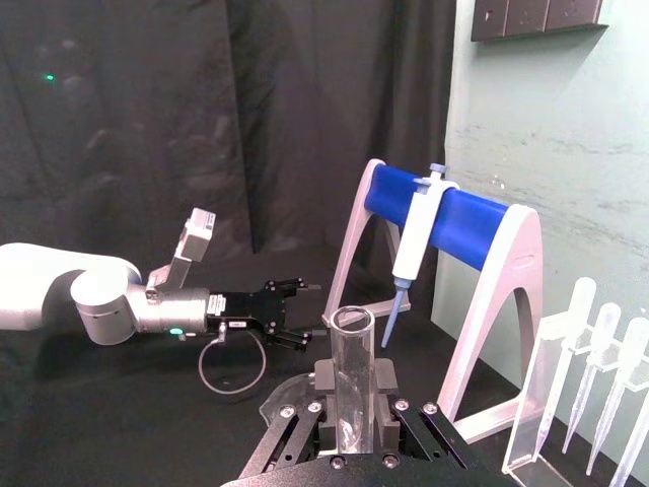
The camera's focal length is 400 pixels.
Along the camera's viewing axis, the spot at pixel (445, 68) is 0.899 meters out.
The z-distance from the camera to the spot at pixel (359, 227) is 0.632 meters.
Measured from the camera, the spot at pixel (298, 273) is 0.874 meters away.
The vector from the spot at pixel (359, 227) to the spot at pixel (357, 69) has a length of 0.439 meters.
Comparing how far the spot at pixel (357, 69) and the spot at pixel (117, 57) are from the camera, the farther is the spot at pixel (357, 69).
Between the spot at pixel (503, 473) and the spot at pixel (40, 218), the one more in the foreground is the spot at pixel (503, 473).
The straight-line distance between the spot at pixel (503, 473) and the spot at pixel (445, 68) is 0.805 meters.
